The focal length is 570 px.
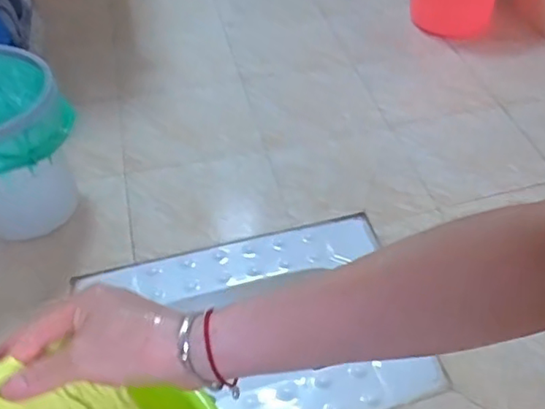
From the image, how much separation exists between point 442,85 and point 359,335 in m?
1.156

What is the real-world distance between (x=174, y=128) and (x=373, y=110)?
465 mm

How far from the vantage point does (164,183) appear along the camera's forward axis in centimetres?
125.9

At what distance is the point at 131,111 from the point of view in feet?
4.751

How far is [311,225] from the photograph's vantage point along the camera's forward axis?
115.0 cm

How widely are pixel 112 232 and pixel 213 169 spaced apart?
24.7 cm

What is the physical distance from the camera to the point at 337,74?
1487mm

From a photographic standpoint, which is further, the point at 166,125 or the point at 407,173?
the point at 166,125

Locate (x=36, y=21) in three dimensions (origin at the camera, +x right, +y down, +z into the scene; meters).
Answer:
(-0.575, -0.460, 1.644)

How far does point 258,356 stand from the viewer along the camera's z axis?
0.341 meters

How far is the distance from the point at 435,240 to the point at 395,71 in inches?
46.46

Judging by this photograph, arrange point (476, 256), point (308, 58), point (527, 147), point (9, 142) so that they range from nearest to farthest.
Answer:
point (476, 256)
point (9, 142)
point (527, 147)
point (308, 58)

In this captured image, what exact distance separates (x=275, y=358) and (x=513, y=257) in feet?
0.502

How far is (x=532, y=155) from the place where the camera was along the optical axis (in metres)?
1.234

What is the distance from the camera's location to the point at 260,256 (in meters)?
1.116

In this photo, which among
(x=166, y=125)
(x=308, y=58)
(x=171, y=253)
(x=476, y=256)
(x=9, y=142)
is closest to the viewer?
(x=476, y=256)

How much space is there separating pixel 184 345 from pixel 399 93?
44.85 inches

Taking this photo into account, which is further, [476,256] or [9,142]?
[9,142]

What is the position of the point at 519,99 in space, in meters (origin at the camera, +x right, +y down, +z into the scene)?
(0.639, -0.276, 1.397)

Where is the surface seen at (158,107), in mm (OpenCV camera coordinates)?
(-257, -227, 1459)

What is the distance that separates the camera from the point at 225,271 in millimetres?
1094

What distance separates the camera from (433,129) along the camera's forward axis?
127.9 centimetres

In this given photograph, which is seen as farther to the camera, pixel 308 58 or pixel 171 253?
pixel 308 58
